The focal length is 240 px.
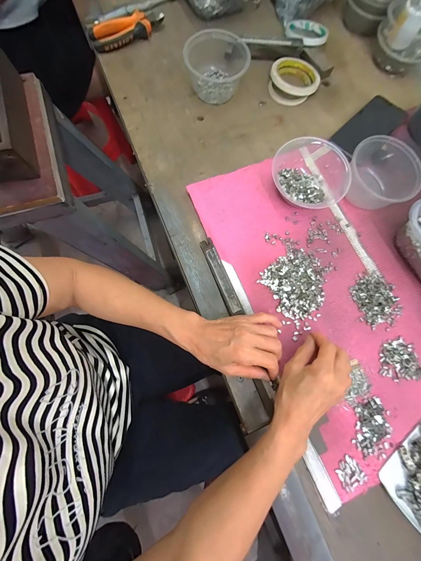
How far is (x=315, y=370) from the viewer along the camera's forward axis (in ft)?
0.956

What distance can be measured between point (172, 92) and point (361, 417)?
2.131ft

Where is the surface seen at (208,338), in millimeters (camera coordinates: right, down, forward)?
(-2, 78, 327)

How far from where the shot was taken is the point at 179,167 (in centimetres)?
45.1

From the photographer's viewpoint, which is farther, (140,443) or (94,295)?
(140,443)

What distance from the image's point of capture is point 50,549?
21.1cm

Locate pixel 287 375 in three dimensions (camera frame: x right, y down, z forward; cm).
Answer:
(9.9, 12.2, 31.2)

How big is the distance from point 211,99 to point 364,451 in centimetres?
64.4

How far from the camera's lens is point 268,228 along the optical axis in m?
0.412

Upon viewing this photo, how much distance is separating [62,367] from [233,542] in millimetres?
265

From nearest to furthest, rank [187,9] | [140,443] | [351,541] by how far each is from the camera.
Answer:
[351,541], [140,443], [187,9]

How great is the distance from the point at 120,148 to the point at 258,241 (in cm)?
100.5

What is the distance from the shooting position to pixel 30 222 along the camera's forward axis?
0.508m

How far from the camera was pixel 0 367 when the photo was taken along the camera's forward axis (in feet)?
0.688

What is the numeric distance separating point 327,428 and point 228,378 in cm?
15.7

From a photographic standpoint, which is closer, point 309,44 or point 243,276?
point 243,276

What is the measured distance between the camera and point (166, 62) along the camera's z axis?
1.595ft

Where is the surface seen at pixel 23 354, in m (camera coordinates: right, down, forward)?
(-0.181, 0.072, 0.235)

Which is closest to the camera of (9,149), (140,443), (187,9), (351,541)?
(351,541)

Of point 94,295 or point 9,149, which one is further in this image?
point 9,149

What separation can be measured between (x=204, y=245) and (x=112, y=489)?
17.89 inches

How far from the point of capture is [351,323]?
0.386 meters

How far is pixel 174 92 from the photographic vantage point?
0.475 meters
